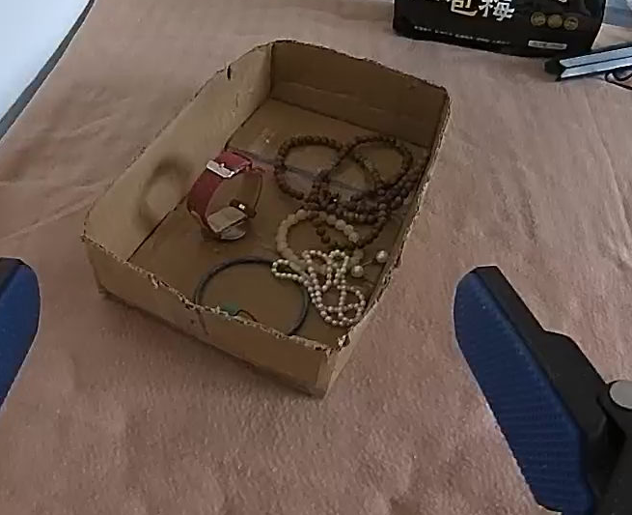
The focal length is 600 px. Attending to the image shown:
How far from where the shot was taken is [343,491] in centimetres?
31.4

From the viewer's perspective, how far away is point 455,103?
54.4 cm

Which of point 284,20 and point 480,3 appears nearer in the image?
point 480,3

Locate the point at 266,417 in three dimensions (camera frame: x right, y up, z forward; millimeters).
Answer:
(-26, -94, 337)

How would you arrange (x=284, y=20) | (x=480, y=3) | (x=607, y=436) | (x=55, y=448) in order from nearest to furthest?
(x=607, y=436) → (x=55, y=448) → (x=480, y=3) → (x=284, y=20)

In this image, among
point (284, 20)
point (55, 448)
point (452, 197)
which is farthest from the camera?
point (284, 20)

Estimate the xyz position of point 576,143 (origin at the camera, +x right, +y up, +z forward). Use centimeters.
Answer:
(24.7, 9.4, 51.7)

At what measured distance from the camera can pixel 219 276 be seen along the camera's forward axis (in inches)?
15.35

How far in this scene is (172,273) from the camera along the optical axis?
1.271 ft

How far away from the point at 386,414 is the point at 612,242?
0.237m

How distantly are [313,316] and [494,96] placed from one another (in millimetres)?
319

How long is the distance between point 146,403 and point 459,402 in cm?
18.4

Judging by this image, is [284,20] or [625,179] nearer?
[625,179]

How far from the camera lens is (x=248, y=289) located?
0.385 m

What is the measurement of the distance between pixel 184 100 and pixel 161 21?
14.7 cm

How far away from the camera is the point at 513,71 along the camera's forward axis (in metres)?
0.592

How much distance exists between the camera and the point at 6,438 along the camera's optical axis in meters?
0.305

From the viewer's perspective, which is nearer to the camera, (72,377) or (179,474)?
(179,474)

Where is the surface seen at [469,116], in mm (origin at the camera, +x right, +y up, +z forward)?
(144, 125, 531)

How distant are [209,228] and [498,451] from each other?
0.232m

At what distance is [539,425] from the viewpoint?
0.088 meters

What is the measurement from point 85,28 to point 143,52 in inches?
3.16

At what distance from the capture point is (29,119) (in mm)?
474
